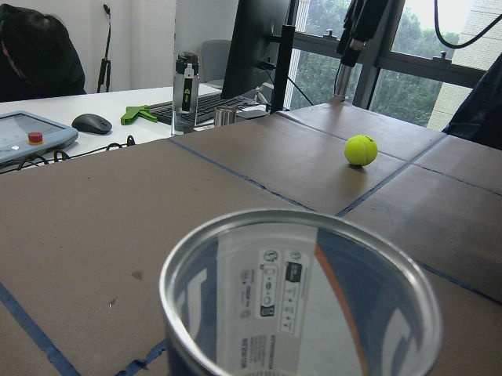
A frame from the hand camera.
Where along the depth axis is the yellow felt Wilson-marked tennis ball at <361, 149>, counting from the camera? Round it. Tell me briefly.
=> Roughly 75 centimetres.
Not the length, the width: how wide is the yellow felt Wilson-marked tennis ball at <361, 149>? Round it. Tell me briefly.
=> Probably around 7 centimetres.
